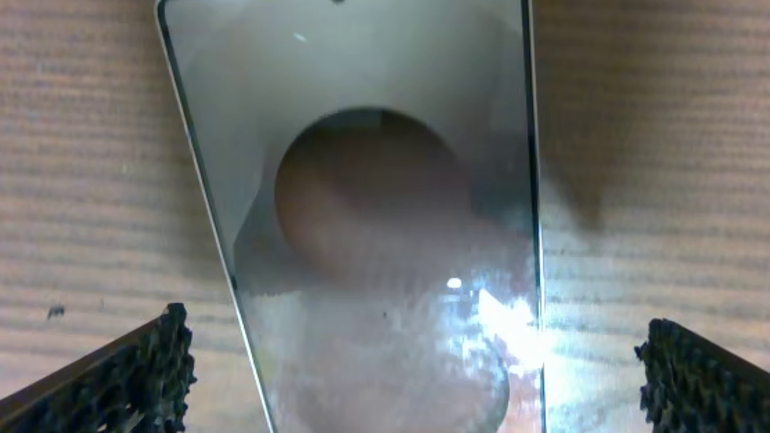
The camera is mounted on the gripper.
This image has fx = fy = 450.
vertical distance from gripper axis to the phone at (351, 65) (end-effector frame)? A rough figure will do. 5 cm up.
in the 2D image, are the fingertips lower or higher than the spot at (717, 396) The fingertips are higher in the 2D image.
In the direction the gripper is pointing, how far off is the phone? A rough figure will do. Approximately 3 cm.
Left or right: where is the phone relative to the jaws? Pretty sure it's left.
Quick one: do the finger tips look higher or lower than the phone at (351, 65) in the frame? The finger tips are lower in the frame.
